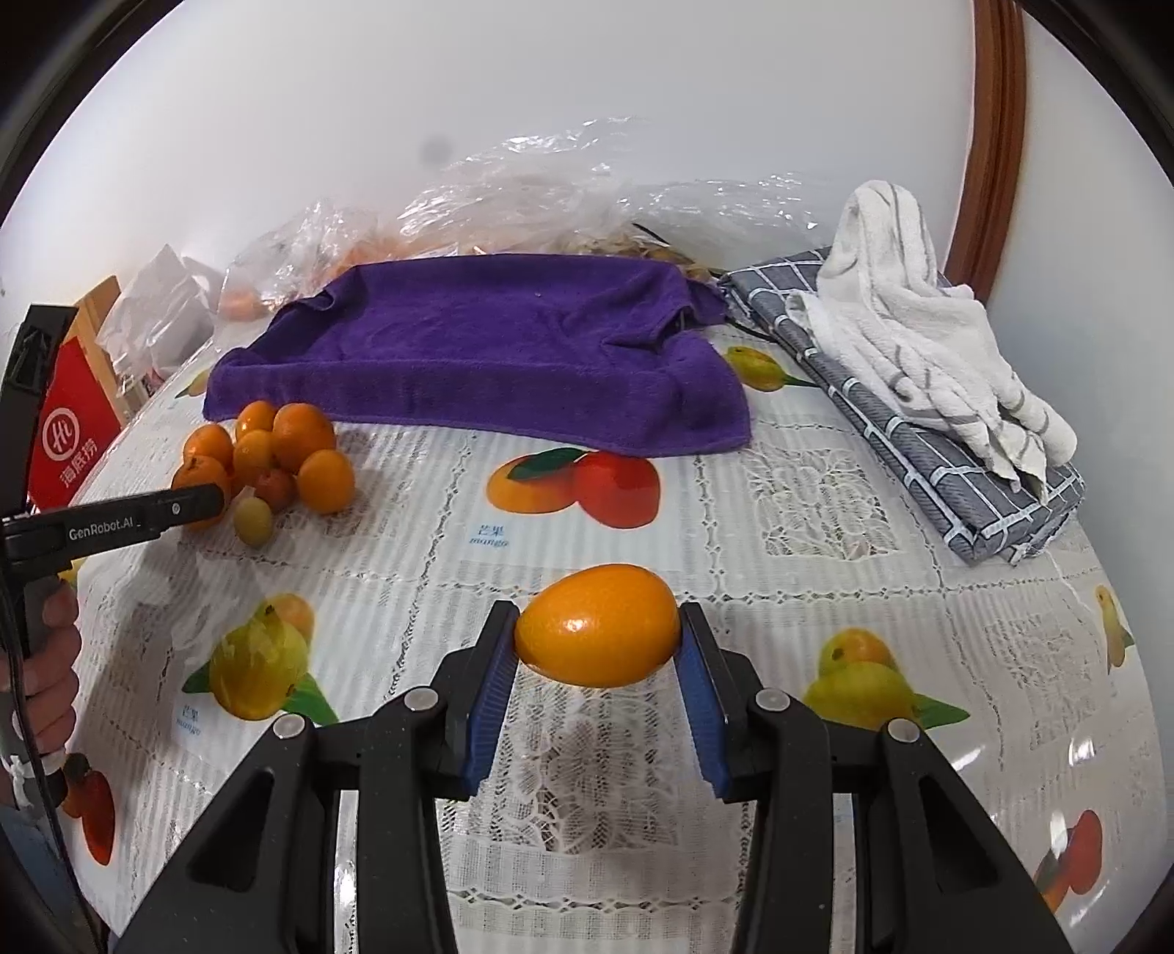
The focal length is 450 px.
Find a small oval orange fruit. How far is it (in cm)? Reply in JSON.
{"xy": [599, 621], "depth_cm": 9.9}
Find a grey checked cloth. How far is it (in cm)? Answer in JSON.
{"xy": [932, 441], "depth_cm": 21.9}
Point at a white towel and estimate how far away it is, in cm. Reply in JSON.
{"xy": [918, 331], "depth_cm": 22.9}
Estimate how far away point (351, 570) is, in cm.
18.0
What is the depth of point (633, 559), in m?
0.189
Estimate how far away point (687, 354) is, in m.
0.231
